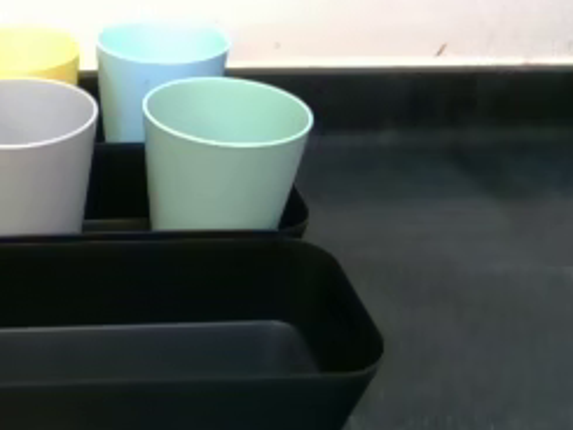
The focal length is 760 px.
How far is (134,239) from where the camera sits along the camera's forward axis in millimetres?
325

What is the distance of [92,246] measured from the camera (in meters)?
0.32

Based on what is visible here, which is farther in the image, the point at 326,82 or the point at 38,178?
the point at 326,82

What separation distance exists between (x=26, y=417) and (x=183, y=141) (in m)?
0.14

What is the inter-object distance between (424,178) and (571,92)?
13.9 centimetres

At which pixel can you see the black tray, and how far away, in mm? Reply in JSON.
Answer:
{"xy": [122, 192], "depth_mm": 411}

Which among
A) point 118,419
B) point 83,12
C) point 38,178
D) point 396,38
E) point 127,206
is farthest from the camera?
point 396,38

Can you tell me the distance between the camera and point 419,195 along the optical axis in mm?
507

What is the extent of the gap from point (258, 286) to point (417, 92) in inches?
10.19

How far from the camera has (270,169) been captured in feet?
1.12

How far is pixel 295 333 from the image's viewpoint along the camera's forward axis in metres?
0.35

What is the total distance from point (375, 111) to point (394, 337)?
224 millimetres

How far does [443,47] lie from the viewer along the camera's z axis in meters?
0.57

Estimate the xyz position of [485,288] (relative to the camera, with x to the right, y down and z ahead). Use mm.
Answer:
(97, 38, 423)

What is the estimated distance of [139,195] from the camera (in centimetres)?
41.5

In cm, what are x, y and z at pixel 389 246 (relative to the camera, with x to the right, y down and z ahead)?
(5.3, 1.8, 44.5)

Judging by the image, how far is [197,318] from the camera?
35.2 cm

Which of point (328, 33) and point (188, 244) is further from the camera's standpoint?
point (328, 33)
